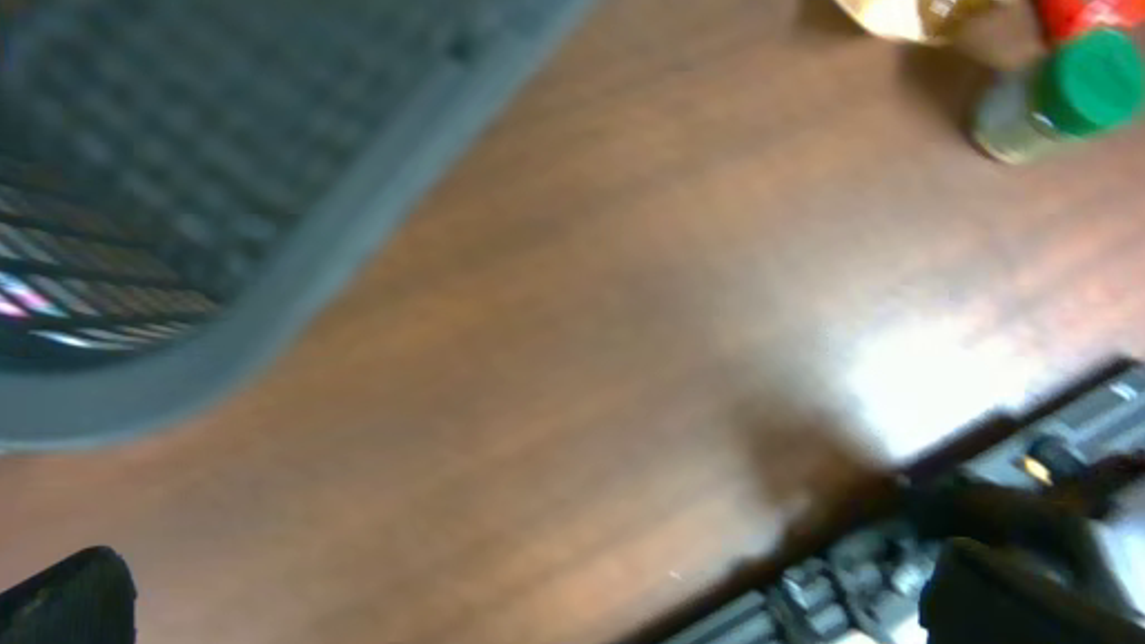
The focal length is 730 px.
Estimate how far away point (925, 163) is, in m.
0.530
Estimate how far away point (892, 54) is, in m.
0.532
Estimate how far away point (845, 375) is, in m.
0.508
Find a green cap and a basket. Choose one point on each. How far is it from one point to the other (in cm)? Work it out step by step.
Green cap: at (1092, 81), depth: about 45.9 cm
Basket: at (168, 108), depth: about 42.0 cm
Offset across the image: about 57.2 cm
Depth offset = 45.9 - 42.0 = 3.9 cm
Total distance = sqrt(offset across the image^2 + depth offset^2) = sqrt(57.2^2 + 3.9^2) = 57.3 cm
